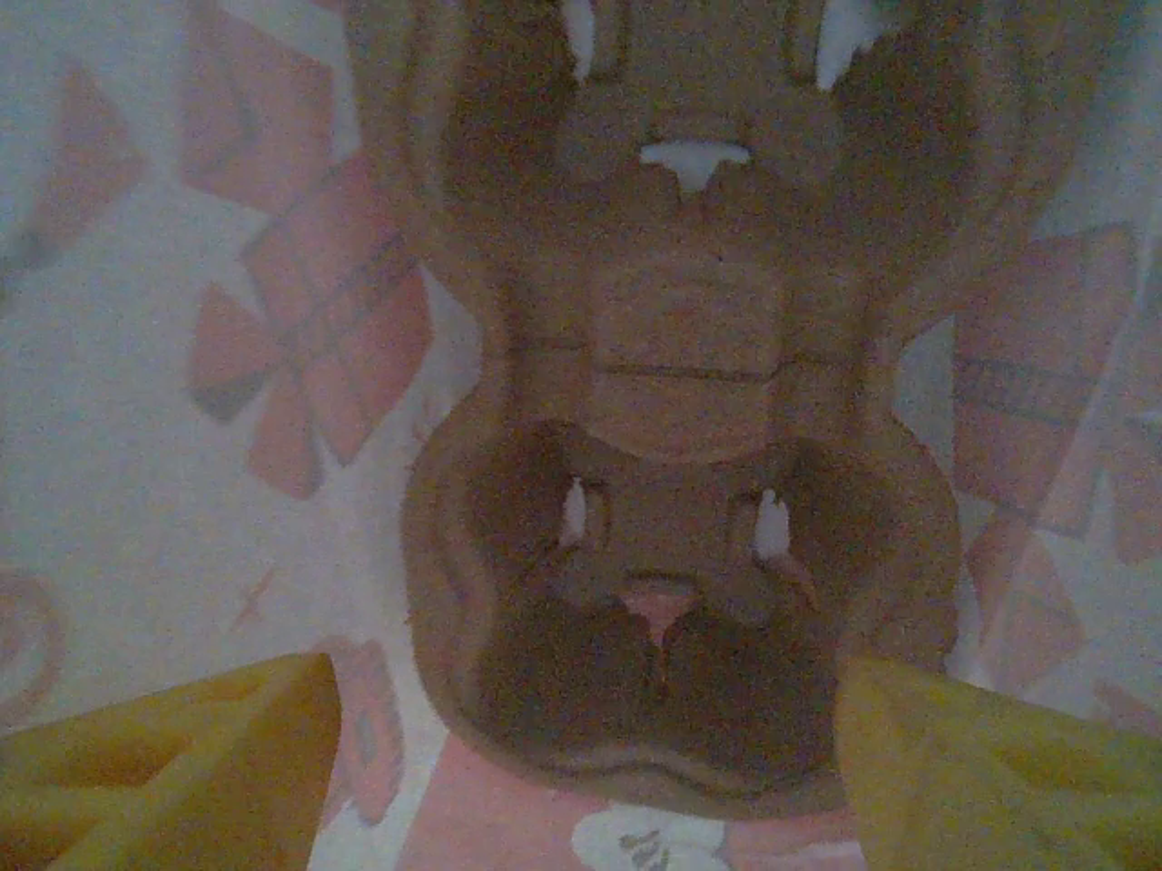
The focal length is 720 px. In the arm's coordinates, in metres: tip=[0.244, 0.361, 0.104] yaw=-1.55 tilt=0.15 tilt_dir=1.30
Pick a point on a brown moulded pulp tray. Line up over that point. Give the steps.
Brown moulded pulp tray: pixel (672, 456)
Going straight down, the gripper lands at: (622, 512)
Offset right in the picture ≈ 0.008 m
Offset up in the picture ≈ 0.013 m
Picture right, in the arm's axes = (cos(yaw), sin(yaw)) = (cos(-1.55), sin(-1.55)) = (0.021, -1.000)
Picture up, in the arm's axes = (-sin(yaw), cos(yaw)) = (1.000, 0.021)
Move = offset right · picture right + offset up · picture up = 0.008 · (0.021, -1.000) + 0.013 · (1.000, 0.021) = (0.013, -0.008) m
Target = tip + move = (0.244, 0.361) + (0.013, -0.008) = (0.257, 0.353) m
Length of the move = √(0.013² + (-0.008)²) = 0.015 m
Lined up to begin with (within 0.02 m)? 0.015 < 0.02, so yes
